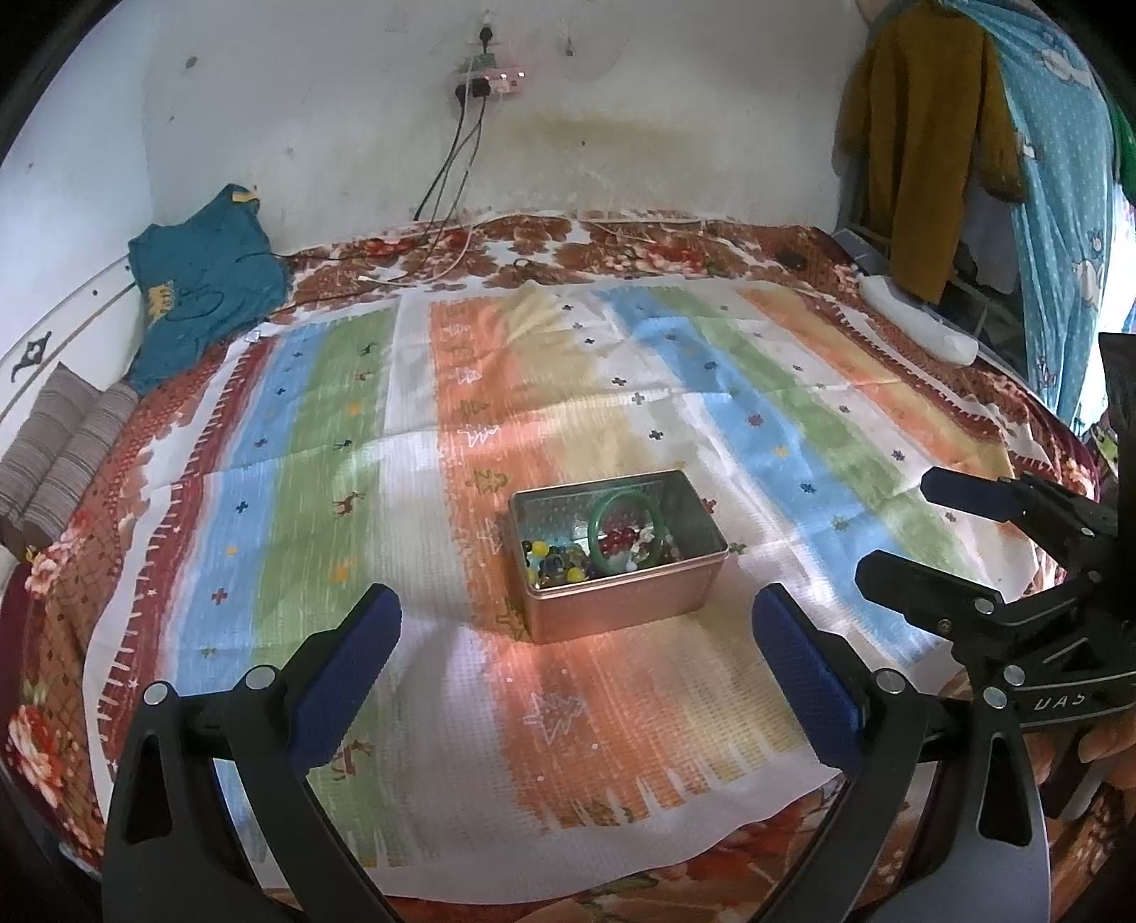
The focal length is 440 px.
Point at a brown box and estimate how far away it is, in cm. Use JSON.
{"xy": [561, 613], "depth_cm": 27.3}
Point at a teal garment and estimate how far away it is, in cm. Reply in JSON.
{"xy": [222, 293], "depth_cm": 63.6}
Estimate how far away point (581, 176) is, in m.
0.958
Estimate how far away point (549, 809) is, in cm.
19.3
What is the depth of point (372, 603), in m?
0.096
